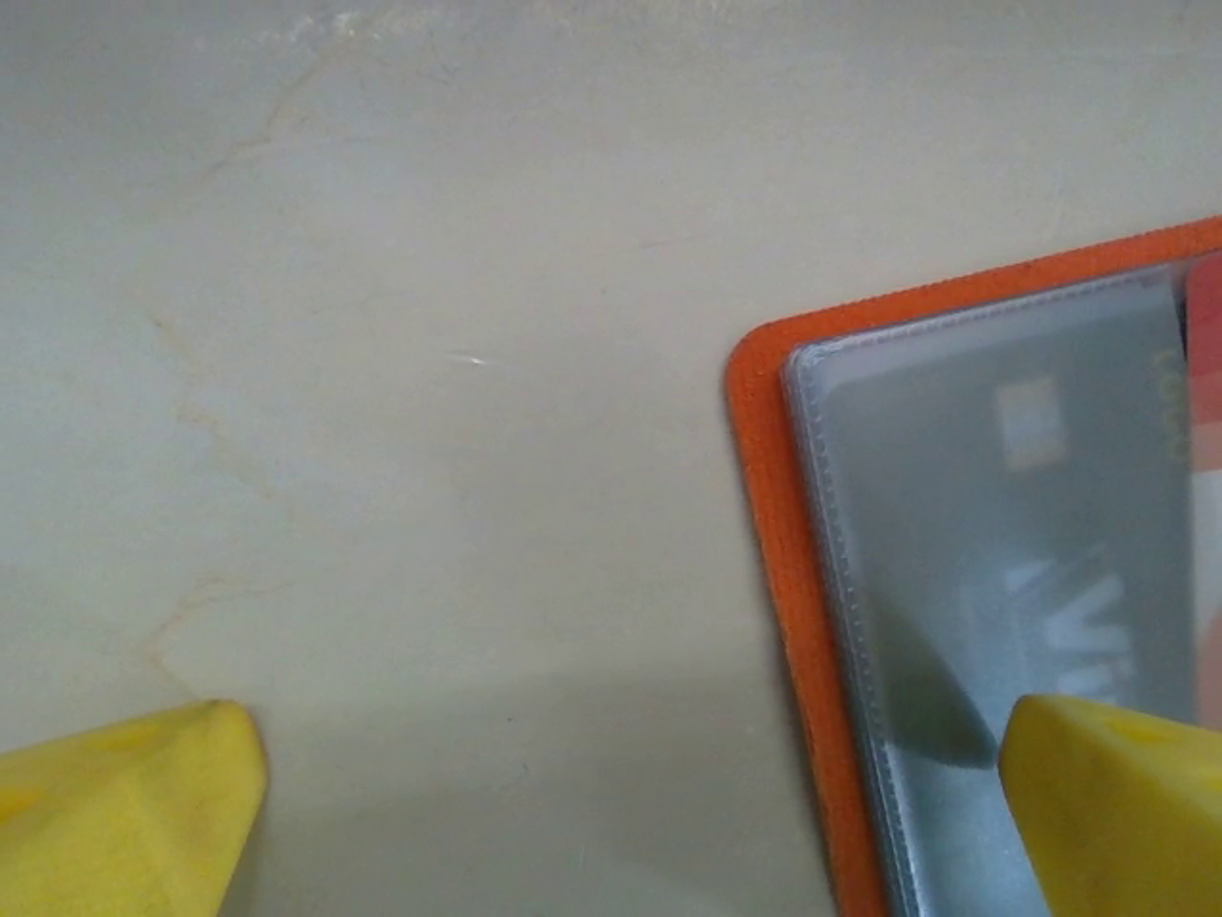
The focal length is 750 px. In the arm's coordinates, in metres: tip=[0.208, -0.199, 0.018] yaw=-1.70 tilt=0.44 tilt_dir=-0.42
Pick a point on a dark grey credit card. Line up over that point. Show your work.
Dark grey credit card: pixel (995, 463)
Going straight down, the gripper lands at: (620, 724)
Offset right in the image ≈ 0.049 m
Offset up in the image ≈ 0.034 m
Image right, in the arm's axes = (cos(yaw), sin(yaw)) = (cos(-1.70), sin(-1.70)) = (-0.129, -0.992)
Image up, in the arm's axes = (-sin(yaw), cos(yaw)) = (0.992, -0.129)
Move = offset right · image right + offset up · image up = 0.049 · (-0.129, -0.992) + 0.034 · (0.992, -0.129) = (0.027, -0.053) m
Goal = tip + move = (0.208, -0.199) + (0.027, -0.053) = (0.235, -0.252) m
Distance to move = √(0.027² + (-0.053)²) = 0.059 m
Lined up to begin with (within 0.02 m)? 0.059 ≥ 0.02, so no
